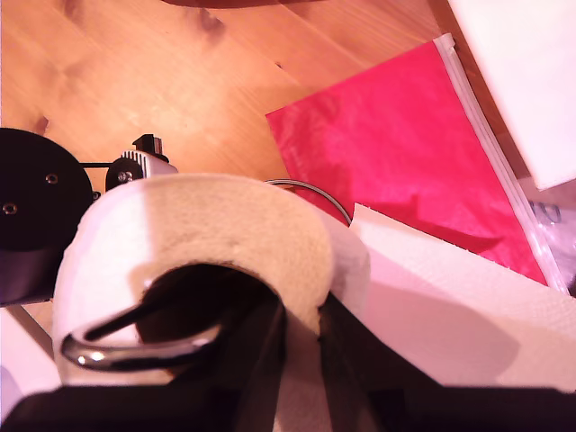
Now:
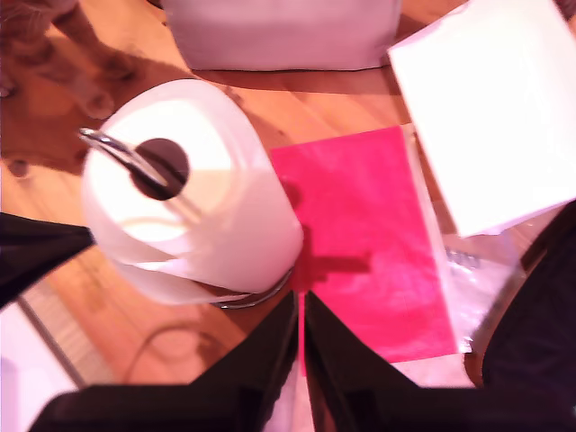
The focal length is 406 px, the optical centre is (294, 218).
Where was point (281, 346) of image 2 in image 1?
on the gripper
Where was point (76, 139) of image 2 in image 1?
hidden
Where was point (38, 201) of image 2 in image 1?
hidden
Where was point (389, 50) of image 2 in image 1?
out of view
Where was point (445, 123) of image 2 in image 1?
[509, 23]
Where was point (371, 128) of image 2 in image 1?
[398, 42]
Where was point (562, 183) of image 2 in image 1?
out of view
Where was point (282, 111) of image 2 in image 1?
[276, 34]
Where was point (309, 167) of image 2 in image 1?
[319, 109]
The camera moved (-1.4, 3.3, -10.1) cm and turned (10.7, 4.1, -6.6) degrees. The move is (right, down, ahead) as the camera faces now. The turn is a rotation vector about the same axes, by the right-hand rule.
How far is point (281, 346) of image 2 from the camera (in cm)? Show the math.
In image 1: it moves with the camera, so can't triangulate
Depth by eye ≈ 9.3 cm
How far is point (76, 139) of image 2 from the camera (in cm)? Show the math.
In image 1: hidden, so can't triangulate
Depth by eye ≈ 53.2 cm
